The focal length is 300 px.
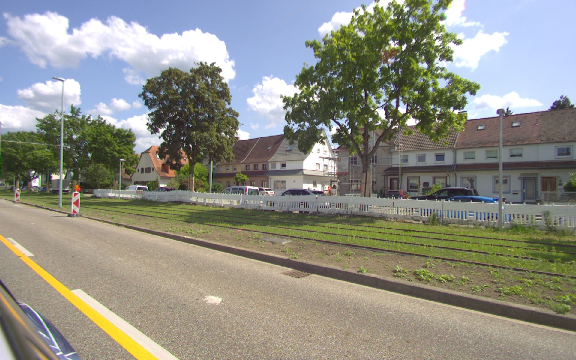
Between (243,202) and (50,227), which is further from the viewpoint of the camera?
(243,202)

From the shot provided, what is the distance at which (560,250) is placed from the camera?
785 centimetres

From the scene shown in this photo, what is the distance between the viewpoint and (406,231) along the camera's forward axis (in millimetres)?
11335

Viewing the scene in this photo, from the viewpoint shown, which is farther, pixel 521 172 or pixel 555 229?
pixel 521 172

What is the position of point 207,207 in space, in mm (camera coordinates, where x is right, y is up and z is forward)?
(-5939, -2130, 23232)

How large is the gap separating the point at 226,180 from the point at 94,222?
126ft

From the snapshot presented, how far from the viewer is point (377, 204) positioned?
48.8 ft

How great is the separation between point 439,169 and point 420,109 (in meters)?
15.9

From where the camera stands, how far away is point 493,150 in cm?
2726

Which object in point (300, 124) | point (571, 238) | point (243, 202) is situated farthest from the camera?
point (243, 202)

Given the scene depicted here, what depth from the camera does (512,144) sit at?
26046 mm

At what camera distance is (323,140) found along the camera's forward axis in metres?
20.9

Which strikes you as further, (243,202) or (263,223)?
(243,202)

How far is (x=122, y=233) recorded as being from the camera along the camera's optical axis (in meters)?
9.88

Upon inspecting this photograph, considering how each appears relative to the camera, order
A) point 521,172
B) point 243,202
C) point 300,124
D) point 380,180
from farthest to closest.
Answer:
1. point 380,180
2. point 521,172
3. point 243,202
4. point 300,124

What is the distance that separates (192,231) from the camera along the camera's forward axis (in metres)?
10.2

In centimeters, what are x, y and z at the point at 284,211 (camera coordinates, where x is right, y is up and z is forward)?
(4, -194, 1872)

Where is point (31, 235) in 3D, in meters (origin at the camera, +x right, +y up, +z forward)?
(-7.45, -1.62, 8.84)

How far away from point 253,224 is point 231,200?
1012 centimetres

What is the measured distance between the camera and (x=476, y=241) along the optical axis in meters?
9.07

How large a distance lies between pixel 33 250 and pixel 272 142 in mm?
43782

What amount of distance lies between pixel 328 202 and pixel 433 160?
18935 millimetres

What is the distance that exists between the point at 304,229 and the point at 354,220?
410 centimetres
